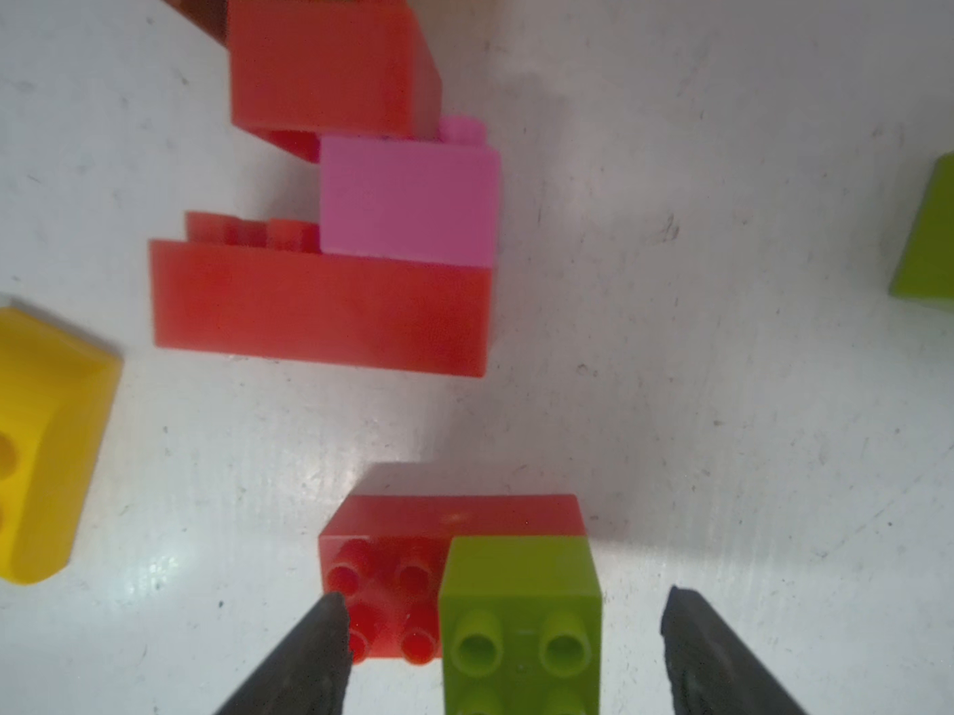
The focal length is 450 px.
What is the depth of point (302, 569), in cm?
12.7
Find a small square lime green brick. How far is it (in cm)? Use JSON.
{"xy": [520, 603], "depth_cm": 8.4}
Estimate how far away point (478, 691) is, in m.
0.086
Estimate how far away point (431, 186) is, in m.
0.082
